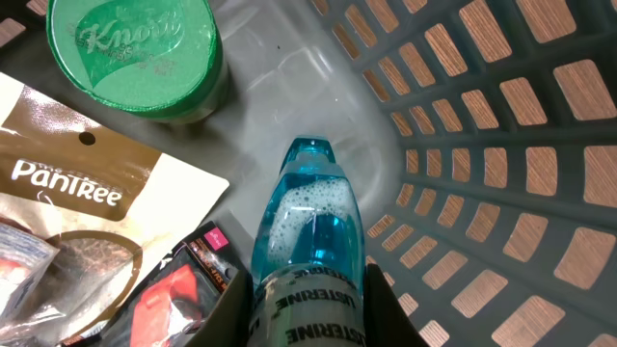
<question>Guess how far the red-and-black packet @ (x=178, y=299) is from the lens. Tell me briefly.</question>
<answer>The red-and-black packet @ (x=178, y=299) sits 0.207 m from the camera.</answer>
<question>What's the camera's distance to the brown-and-white packet @ (x=78, y=193)? Tell me briefly.</question>
<answer>The camera is separated from the brown-and-white packet @ (x=78, y=193) by 0.183 m.</answer>
<question>How far from the camera would you say the green lid @ (x=130, y=48) is? Tell me briefly.</question>
<answer>Seen from the camera, the green lid @ (x=130, y=48) lies at a depth of 0.129 m.</answer>
<question>Say the depth of point (x=589, y=102). Tell me briefly.</question>
<answer>Relative to the camera, point (x=589, y=102) sits at a depth of 0.109 m.</answer>
<question>Give me the direct distance from the brown-and-white packet @ (x=78, y=193) to point (x=466, y=77). Tell me briefly.</question>
<answer>The estimated distance from point (x=466, y=77) to the brown-and-white packet @ (x=78, y=193) is 0.221 m.</answer>
